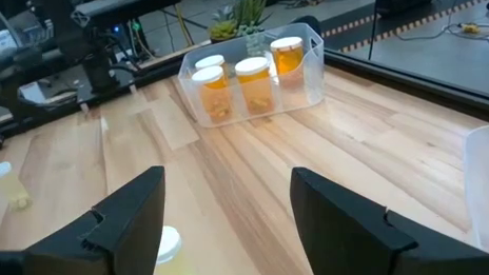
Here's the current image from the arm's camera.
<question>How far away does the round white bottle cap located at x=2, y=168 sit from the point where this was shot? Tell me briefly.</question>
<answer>Somewhere near 423 mm.</answer>
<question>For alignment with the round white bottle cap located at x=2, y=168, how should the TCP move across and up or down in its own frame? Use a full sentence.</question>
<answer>The gripper should go 258 mm to the left and 149 mm down.</answer>
